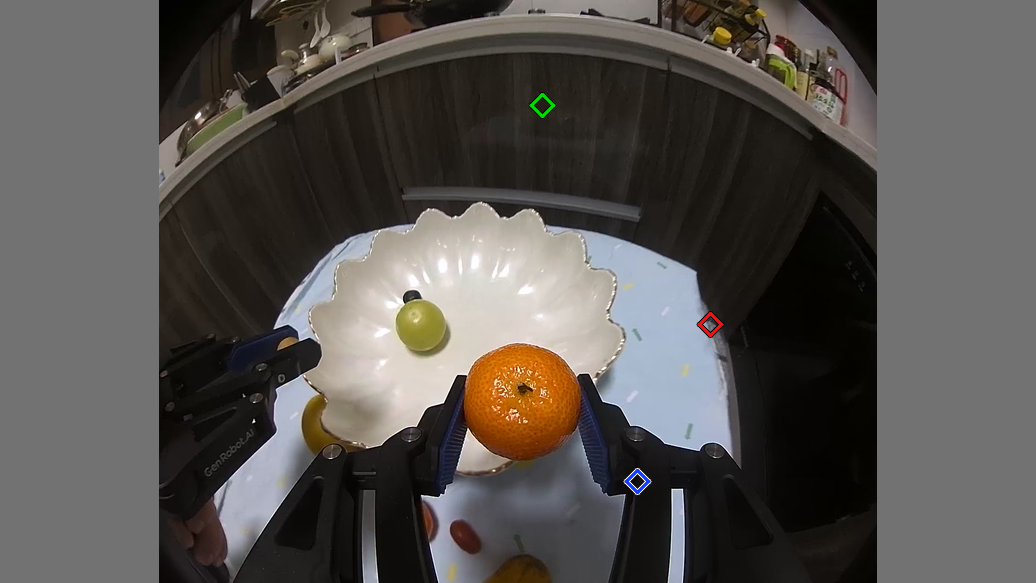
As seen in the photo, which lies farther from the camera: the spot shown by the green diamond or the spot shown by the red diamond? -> spot shown by the green diamond
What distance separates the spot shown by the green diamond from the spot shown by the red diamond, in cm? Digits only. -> 45.5
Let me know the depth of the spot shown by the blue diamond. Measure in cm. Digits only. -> 5.5
